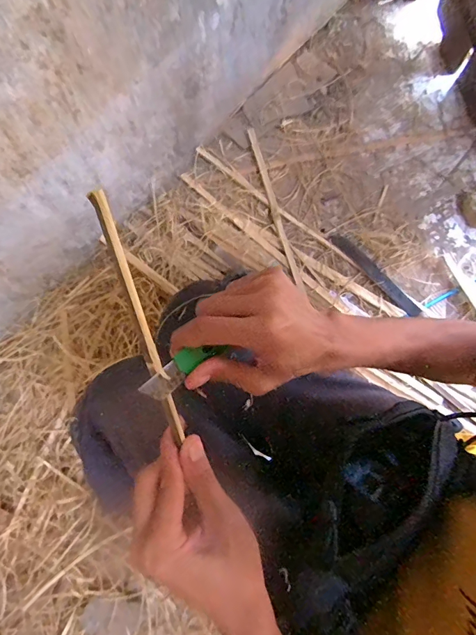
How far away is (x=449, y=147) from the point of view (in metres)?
1.09

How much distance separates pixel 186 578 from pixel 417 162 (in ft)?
3.74

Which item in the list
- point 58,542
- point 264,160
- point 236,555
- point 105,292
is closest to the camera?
point 236,555

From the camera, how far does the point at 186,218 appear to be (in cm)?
105.0

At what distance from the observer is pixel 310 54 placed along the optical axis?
1.19 m

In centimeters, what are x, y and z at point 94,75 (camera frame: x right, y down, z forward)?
(-26.0, -44.0, 72.7)

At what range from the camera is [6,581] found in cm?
79.8

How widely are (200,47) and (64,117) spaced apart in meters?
0.38

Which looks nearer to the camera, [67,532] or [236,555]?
[236,555]

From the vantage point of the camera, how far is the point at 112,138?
847mm

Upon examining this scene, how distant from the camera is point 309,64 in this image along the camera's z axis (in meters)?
1.18

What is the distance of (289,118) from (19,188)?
0.73 meters

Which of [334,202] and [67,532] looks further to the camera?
[334,202]

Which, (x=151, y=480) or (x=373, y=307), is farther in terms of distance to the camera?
(x=373, y=307)

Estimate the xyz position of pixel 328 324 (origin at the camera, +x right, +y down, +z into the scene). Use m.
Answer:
(0.082, 0.007, 0.365)

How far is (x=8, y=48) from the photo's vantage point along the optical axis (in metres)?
0.58

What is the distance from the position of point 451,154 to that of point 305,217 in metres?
0.44

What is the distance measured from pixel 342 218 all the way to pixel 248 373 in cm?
84.7

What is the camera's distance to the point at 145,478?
299 millimetres

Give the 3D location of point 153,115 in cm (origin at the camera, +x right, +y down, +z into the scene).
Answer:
(-19.2, -45.6, 90.5)

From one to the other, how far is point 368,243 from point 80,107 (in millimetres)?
712

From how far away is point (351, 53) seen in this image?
120.4 centimetres

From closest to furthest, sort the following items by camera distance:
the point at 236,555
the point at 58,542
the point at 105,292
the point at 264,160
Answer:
1. the point at 236,555
2. the point at 58,542
3. the point at 105,292
4. the point at 264,160
